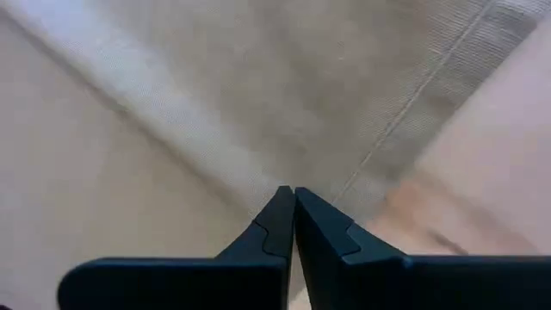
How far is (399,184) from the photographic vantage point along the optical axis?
102 millimetres

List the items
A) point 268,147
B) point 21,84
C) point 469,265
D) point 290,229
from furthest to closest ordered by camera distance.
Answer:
point 21,84 > point 268,147 > point 290,229 > point 469,265

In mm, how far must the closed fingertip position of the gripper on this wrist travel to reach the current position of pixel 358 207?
22

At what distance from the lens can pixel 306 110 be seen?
0.356 feet

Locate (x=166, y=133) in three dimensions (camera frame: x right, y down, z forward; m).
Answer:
(-0.050, -0.010, 0.128)

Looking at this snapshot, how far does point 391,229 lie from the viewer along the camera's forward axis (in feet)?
0.351

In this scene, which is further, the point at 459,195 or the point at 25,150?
the point at 25,150

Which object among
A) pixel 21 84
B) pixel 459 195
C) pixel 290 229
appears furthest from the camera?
pixel 21 84

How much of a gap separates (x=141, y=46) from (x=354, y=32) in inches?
3.61

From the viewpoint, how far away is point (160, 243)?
15.6 cm

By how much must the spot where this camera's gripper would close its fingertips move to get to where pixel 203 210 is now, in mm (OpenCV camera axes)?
(-46, 9, 29)

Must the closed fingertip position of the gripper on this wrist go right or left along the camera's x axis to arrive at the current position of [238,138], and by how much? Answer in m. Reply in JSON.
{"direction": "left", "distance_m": 0.027}

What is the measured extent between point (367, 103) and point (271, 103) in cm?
3.6

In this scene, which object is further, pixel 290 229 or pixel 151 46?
pixel 151 46

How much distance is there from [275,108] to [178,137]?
4.7cm

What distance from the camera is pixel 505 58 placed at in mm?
81

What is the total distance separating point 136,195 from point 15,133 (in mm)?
96

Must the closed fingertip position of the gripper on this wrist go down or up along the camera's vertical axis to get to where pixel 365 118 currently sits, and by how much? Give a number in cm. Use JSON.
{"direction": "up", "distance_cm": 3.2}

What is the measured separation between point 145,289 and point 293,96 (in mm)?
86

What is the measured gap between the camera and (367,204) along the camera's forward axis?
0.108m

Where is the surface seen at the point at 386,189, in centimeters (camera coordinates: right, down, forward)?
(4.1, 1.3, 10.4)

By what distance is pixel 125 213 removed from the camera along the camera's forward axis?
16.0 centimetres

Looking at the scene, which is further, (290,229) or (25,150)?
(25,150)

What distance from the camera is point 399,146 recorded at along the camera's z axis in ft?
0.325

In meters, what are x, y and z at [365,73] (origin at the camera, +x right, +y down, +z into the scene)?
(0.032, -0.029, 0.098)

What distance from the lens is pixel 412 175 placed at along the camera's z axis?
0.099 meters

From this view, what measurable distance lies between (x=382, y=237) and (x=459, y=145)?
43 millimetres
